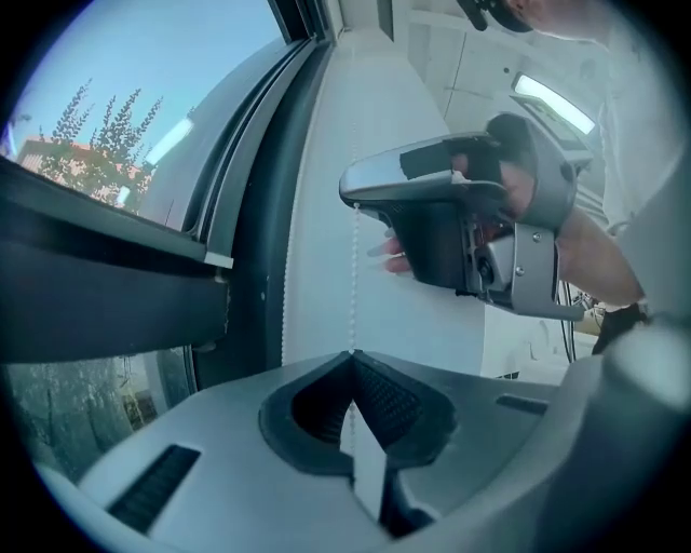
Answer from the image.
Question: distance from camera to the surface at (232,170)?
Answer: That's 13.1 cm.

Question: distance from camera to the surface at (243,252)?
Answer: That's 15.9 cm.

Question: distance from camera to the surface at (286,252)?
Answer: That's 18.5 cm.

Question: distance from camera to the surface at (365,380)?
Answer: That's 7.1 cm.

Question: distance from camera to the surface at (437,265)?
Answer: That's 12.2 cm.

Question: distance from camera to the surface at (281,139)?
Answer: That's 17.9 cm.

